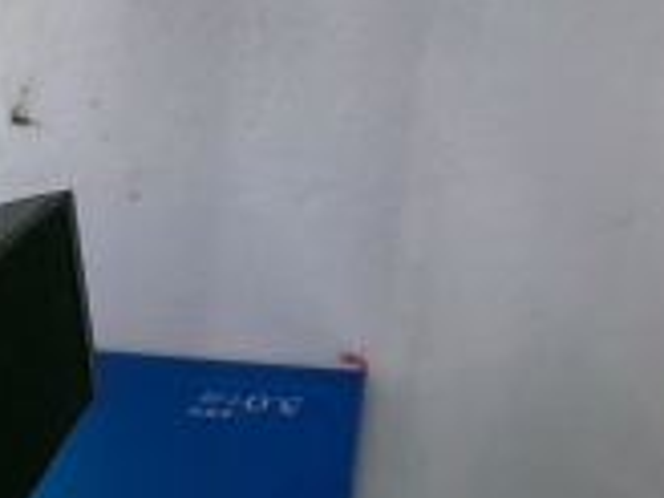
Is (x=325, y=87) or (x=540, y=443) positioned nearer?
(x=325, y=87)

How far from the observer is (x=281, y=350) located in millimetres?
306

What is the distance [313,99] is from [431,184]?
46mm

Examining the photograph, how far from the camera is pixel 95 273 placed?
0.302 metres

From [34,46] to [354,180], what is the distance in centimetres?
10.7

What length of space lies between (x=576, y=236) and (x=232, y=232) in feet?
0.371

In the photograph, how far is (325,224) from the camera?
0.290 m

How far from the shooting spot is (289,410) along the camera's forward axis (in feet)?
0.904

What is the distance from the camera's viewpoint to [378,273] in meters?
0.294

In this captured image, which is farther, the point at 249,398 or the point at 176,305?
the point at 176,305

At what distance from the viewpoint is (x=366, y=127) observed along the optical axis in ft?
0.912

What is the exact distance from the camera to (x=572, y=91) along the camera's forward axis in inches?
10.55

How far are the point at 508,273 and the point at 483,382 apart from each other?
0.041 m

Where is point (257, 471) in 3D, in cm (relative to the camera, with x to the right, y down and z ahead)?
(-2.0, 6.1, 24.6)

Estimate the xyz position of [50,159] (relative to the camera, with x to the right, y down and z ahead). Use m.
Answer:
(-0.089, -0.029, 0.291)

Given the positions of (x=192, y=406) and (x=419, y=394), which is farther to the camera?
(x=419, y=394)

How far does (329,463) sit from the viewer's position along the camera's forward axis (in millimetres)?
251

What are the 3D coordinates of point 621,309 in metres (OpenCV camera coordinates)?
(0.098, 0.021, 0.290)

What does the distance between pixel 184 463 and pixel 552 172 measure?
142mm

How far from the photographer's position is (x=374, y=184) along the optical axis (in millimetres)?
284

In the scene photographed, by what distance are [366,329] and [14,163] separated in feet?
0.415
